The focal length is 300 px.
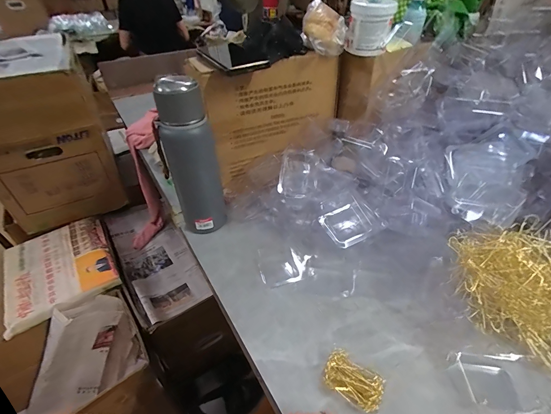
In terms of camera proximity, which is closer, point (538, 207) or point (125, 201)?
point (538, 207)

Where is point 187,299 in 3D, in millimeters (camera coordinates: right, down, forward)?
(-263, 278, 887)

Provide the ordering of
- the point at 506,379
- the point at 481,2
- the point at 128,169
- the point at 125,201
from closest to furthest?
the point at 506,379
the point at 481,2
the point at 125,201
the point at 128,169

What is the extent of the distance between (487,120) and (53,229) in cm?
130.6

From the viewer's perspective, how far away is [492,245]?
0.405m

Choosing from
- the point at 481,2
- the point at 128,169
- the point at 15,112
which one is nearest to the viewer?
the point at 481,2

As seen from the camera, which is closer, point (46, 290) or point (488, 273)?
point (488, 273)

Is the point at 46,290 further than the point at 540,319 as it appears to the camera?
Yes

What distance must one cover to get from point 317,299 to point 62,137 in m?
0.919

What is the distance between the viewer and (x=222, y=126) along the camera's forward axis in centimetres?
57.0

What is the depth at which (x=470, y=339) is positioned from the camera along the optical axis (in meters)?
0.396

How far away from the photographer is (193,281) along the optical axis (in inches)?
37.07

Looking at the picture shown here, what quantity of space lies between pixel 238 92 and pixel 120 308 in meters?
0.731

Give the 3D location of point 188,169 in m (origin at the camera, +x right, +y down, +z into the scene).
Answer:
(-0.154, -0.067, 0.532)

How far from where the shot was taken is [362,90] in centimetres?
58.6

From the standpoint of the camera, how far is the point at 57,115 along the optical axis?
2.871 feet

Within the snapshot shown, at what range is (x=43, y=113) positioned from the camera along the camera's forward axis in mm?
864

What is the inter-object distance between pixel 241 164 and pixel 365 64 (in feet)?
1.032

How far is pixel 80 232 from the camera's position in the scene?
3.364 feet

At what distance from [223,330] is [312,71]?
851mm

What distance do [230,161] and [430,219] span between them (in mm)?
395

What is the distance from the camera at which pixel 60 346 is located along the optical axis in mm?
850

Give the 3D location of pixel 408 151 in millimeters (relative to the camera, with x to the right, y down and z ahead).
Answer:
(264, -109, 578)
